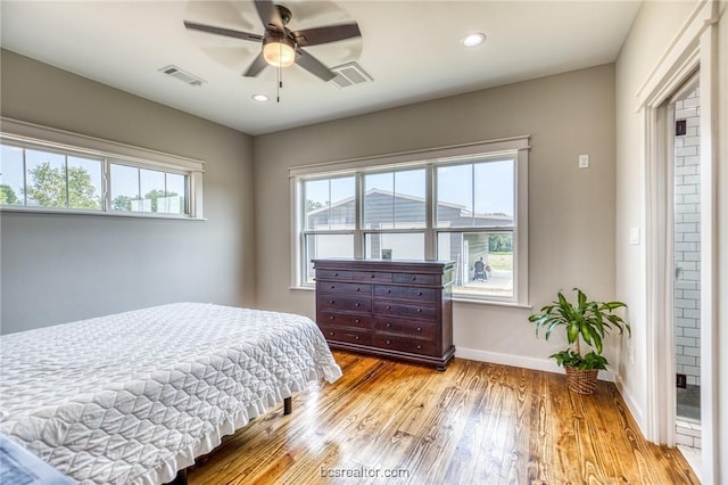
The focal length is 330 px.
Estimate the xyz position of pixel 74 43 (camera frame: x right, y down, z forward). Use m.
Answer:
(-2.16, -1.48, 2.48)

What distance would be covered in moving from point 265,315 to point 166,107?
8.97ft

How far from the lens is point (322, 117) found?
409 centimetres

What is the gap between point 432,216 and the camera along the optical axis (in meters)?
3.66

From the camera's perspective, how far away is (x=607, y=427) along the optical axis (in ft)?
7.06

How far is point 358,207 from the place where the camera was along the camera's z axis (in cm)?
411

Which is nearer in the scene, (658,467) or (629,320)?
(658,467)

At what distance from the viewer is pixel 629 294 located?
7.93ft

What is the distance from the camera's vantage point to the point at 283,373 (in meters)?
2.11

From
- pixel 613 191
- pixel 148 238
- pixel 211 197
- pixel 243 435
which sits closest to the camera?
pixel 243 435

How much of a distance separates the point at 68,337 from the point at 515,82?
157 inches

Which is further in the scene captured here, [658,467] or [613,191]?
[613,191]

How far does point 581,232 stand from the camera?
295 cm

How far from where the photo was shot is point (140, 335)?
2.04 meters

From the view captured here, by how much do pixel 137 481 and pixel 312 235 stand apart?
3374 millimetres

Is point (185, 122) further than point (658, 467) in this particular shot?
Yes

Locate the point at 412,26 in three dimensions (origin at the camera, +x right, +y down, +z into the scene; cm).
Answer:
(34, -151, 233)

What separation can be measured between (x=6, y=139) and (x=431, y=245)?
12.4ft

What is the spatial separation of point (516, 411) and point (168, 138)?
4229 millimetres

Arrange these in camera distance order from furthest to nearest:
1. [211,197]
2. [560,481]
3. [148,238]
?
[211,197]
[148,238]
[560,481]

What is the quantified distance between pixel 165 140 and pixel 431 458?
3895mm

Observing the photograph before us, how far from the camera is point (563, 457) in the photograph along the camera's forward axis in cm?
188

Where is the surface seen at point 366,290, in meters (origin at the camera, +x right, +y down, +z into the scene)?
(0.03, 0.51, 3.50)
